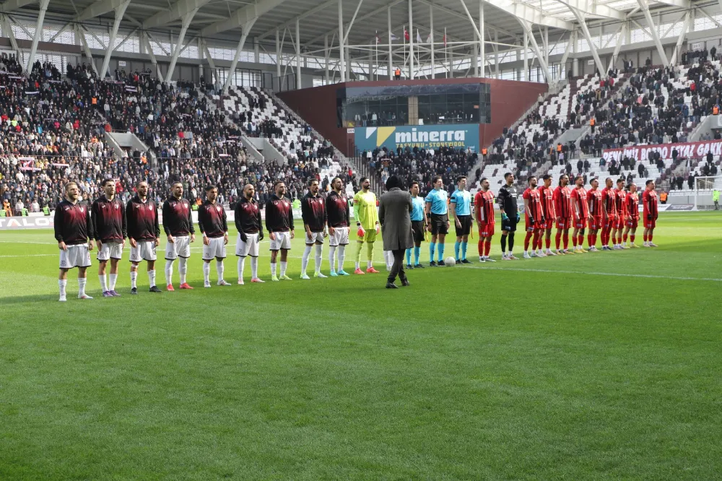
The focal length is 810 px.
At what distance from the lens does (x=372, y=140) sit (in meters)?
63.0

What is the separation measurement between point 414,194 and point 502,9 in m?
44.7

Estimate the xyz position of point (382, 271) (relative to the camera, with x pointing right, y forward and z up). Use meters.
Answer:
(0.43, 16.45, -0.62)

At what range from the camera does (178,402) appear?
6285mm

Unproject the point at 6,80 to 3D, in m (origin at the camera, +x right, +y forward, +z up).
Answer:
(-22.33, 51.25, 10.09)

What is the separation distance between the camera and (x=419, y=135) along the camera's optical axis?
6278cm

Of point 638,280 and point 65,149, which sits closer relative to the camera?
point 638,280

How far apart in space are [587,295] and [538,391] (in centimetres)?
600

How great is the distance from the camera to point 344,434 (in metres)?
5.40

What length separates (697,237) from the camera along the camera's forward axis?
25.3m

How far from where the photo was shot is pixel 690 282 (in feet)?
43.5

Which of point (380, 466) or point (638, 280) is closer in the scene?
point (380, 466)

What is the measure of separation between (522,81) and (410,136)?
10511 millimetres

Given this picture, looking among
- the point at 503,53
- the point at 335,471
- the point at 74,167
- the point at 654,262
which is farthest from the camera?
the point at 503,53

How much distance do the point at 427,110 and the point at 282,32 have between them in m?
14.9

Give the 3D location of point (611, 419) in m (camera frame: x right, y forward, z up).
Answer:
(1.71, 5.55, -1.23)

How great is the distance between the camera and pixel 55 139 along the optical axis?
4738 centimetres

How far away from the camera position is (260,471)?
15.6 ft

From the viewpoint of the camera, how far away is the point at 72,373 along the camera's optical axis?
7.36 metres

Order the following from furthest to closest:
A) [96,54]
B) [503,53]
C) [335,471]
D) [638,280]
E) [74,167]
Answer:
[503,53]
[96,54]
[74,167]
[638,280]
[335,471]

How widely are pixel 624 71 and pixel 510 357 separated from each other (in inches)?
2334

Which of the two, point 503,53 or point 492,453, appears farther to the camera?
point 503,53

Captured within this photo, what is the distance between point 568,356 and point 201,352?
3.60m
